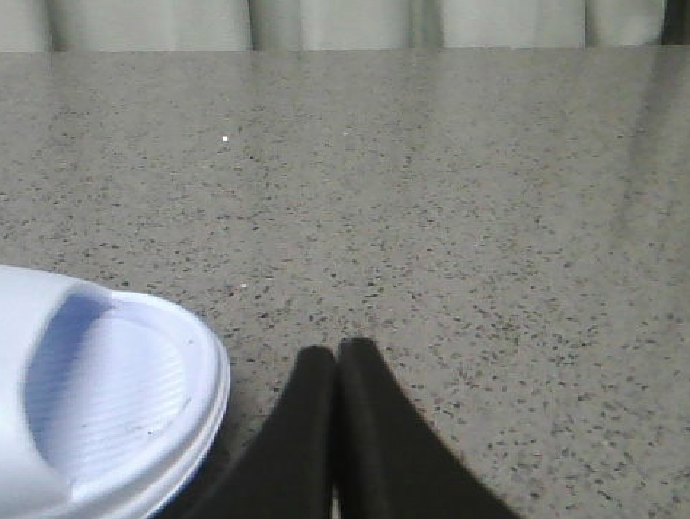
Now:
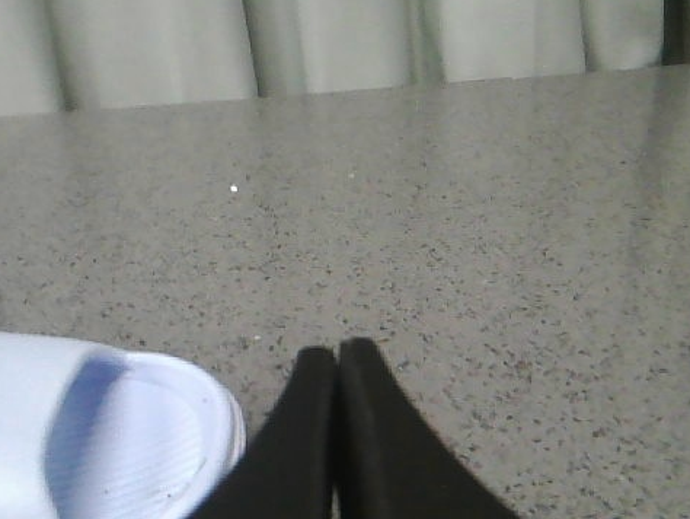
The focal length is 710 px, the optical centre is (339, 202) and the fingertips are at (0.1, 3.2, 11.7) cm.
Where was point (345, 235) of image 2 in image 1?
[337, 191]
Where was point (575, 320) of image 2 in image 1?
[565, 287]
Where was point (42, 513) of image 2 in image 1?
[19, 443]
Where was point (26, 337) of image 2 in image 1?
[12, 269]
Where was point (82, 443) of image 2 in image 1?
[62, 377]
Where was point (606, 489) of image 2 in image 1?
[588, 452]
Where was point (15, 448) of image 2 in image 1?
out of view
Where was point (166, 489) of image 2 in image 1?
[147, 426]
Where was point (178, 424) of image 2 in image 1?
[162, 363]
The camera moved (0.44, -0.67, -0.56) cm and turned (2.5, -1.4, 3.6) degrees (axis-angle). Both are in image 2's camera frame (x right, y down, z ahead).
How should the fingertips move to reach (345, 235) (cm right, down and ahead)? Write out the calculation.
In image 1: (337, 191)
Lens distortion: small
With the camera's turn undone = (337, 191) rotated by (-2.5, 1.4, -3.6) degrees = (355, 222)
Shift in y = 222 - 235 = -13 px
Pixels from centre = 222 - 202 = 20 px
Depth = (focal length × move down - pixels from centre × move ahead) / shift = (710 × (-0.67) - 20 × (-0.56)) / (-13) = (-475.7 - (-11.2)) / (-13) = -464.5 / (-13) = 35.7 cm
Right of the camera = (x - centre x) × depth / focal length = (345 - 339) × 35.7 / 710 = 0.3 cm
Down from the camera = (y - centre y) × depth / focal length = (235 - 202) × 35.7 / 710 = 1.7 cm
From the fingertips = (right, down, depth) - fingertips = (0.3, 1.7, 35.7) - (0.1, 3.2, 11.7) = (0.2, -1.5, 24.0) cm
If I closed now, would that point be between the fingertips? no
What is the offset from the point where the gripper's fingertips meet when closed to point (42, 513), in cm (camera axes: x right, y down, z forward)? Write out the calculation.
In image 1: (19, 443)
Lens distortion: small
With the camera's turn undone = (19, 443) rotated by (-2.5, 1.4, -3.6) degrees = (51, 495)
Shift in y = 495 - 513 = -18 px
Pixels from centre = 495 - 202 = 293 px
Depth = (focal length × move down - pixels from centre × move ahead) / shift = (710 × (-0.67) - 293 × (-0.56)) / (-18) = (-475.7 - (-164.08)) / (-18) = -311.62 / (-18) = 17.3 cm
Right of the camera ≈ -7.1 cm
Down from the camera ≈ 7.5 cm
From the fingertips = (right, down, depth) - fingertips = (-7.1, 7.5, 17.3) - (0.1, 3.2, 11.7) = (-7.2, 4.3, 5.6) cm
If I closed now, would that point be between the fingertips? no
